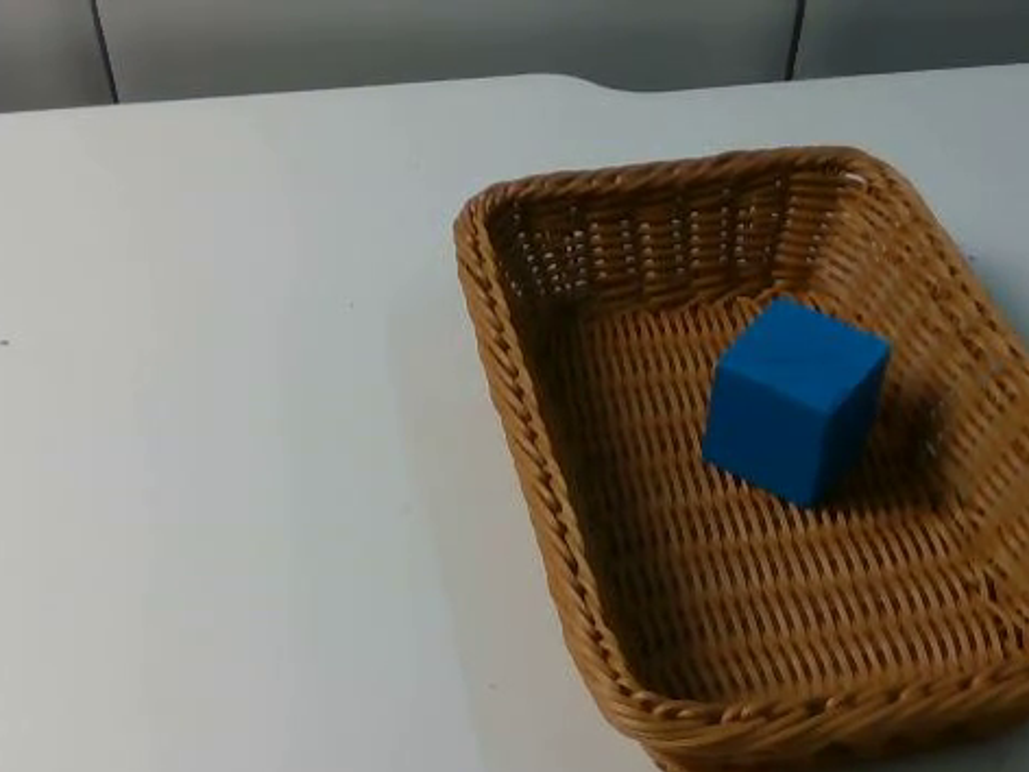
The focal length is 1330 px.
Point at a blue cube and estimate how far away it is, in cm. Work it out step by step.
Location: (792, 400)
Opposite edges: (758, 485), (827, 315)
Size in pixels = sqrt((827 - 758)**2 + (485 - 315)**2) = 183 px
Physical size ~ 7.0 cm
Distance from the camera = focal length * physical size / size in pixels = 1330 * 7.0 / 183 = 50.9 cm
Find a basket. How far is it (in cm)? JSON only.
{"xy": [533, 461], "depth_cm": 46.7}
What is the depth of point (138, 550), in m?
0.529
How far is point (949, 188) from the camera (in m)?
0.690
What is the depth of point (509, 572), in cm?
52.0
